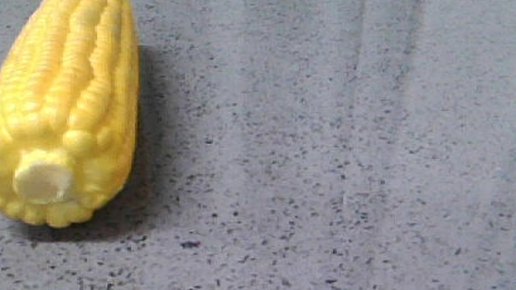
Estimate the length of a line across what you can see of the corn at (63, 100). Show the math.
Physical size ~ 5.2 cm
Edges: (2, 67), (134, 140)
Size in the image = sqrt((134 - 2)**2 + (140 - 67)**2) = 151 px
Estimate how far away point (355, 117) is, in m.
0.283
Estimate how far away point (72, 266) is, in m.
0.195
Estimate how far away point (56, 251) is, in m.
0.201
